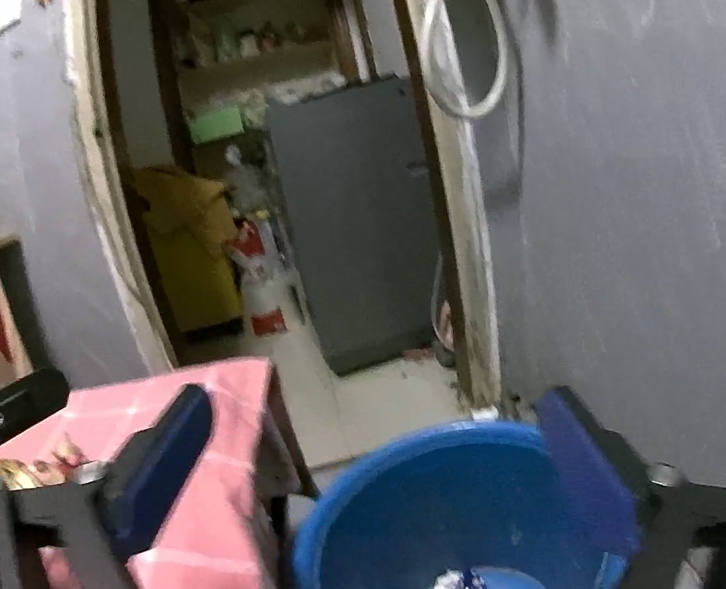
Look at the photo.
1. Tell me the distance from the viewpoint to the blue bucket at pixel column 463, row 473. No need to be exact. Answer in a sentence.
In camera coordinates, the blue bucket at pixel column 463, row 473 has a depth of 39 cm.
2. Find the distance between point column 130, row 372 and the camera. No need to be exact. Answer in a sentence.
The image puts point column 130, row 372 at a depth of 78 cm.
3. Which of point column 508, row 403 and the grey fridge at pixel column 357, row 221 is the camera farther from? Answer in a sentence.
Of point column 508, row 403 and the grey fridge at pixel column 357, row 221, the camera is farther from the grey fridge at pixel column 357, row 221.
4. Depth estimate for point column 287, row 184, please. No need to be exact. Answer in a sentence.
Measured from the camera, point column 287, row 184 is 107 cm away.
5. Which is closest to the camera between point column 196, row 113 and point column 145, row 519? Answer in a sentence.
Between point column 196, row 113 and point column 145, row 519, the one more in the foreground is point column 145, row 519.
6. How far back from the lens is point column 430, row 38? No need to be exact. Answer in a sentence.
Measured from the camera, point column 430, row 38 is 57 cm away.
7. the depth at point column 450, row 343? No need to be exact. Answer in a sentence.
In this image, the depth of point column 450, row 343 is roughly 124 cm.
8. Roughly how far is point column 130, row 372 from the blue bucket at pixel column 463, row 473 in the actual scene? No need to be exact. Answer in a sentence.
The real-world distance between point column 130, row 372 and the blue bucket at pixel column 463, row 473 is approximately 73 cm.
